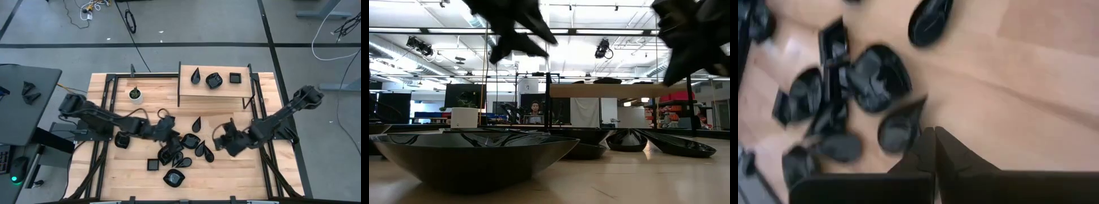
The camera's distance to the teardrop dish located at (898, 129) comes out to 21 centimetres.
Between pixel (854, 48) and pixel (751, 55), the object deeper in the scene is pixel (751, 55).
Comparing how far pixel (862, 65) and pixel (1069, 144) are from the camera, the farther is pixel (862, 65).
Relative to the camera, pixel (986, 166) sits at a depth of 6 centimetres.
